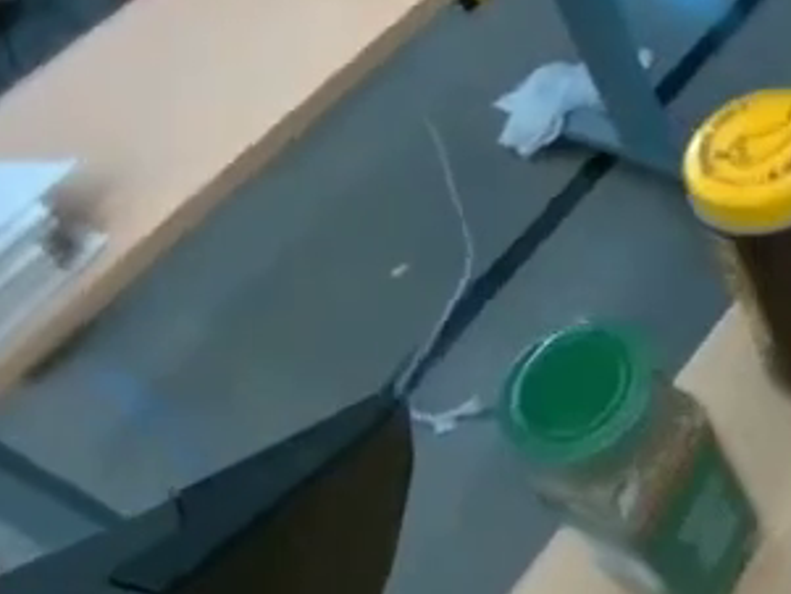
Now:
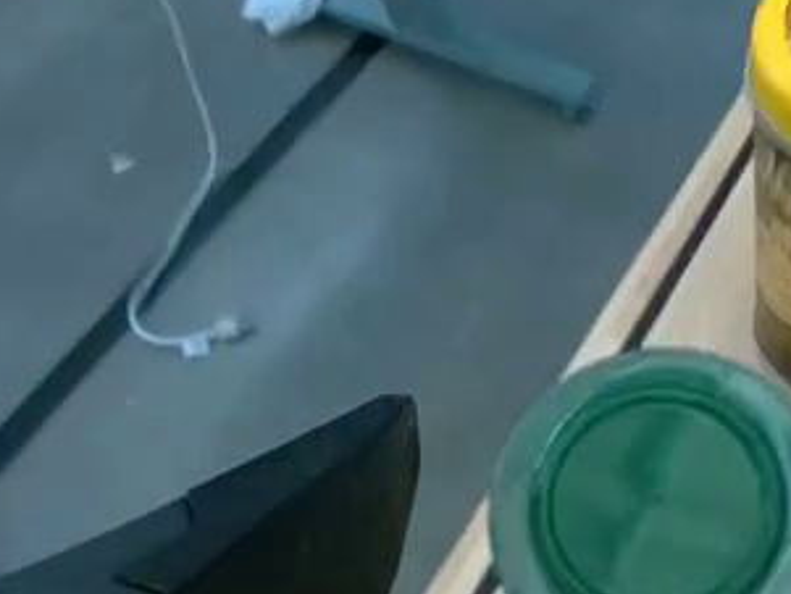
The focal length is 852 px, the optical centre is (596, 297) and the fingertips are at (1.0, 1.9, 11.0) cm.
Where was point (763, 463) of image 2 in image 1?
[633, 373]
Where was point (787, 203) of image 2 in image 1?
[723, 255]
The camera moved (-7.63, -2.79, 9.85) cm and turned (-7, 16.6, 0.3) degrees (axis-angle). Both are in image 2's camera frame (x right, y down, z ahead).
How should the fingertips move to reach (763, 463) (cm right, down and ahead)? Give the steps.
Match in image 1: (633, 373)
Lens distortion: small
With the camera's turn undone = (633, 373) rotated by (7, -16.6, -0.3) degrees = (382, 269)
Shift in x = 382 - 763 = -381 px
Pixels from centre = 382 - 596 = -214 px
Depth = (focal length * move right - pixels from centre * move ahead) / shift = (852 * (-7.63) - (-214) * 9.85) / (-381) = (-6500.76 - (-2107.9)) / (-381) = -4392.86 / (-381) = 11.5 cm
Right of the camera = (x - centre x) * depth / focal length = (763 - 596) * 11.5 / 852 = 2.3 cm
Down from the camera = (y - centre y) * depth / focal length = (463 - 297) * 11.5 / 852 = 2.2 cm
Offset = (right, down, depth) - fingertips = (2.3, 2.2, 11.5) - (1.0, 1.9, 11.0) = (1.3, 0.3, 0.5) cm
Would closing now pinch that exact spot? yes
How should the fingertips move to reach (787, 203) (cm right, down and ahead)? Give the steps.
Match in image 1: (723, 255)
Lens distortion: small
With the camera's turn undone = (723, 255) rotated by (7, -16.6, -0.3) degrees = (474, 149)
Shift in x = 474 - 787 = -313 px
Pixels from centre = 474 - 596 = -122 px
Depth = (focal length * move right - pixels from centre * move ahead) / shift = (852 * (-7.63) - (-122) * 9.85) / (-313) = (-6500.76 - (-1201.7)) / (-313) = -5299.06 / (-313) = 16.9 cm
Right of the camera = (x - centre x) * depth / focal length = (787 - 596) * 16.9 / 852 = 3.8 cm
Down from the camera = (y - centre y) * depth / focal length = (203 - 297) * 16.9 / 852 = -1.9 cm
Offset = (right, down, depth) - fingertips = (3.8, -1.9, 16.9) - (1.0, 1.9, 11.0) = (2.8, -3.8, 5.9) cm
Would closing now pinch that exact spot? no
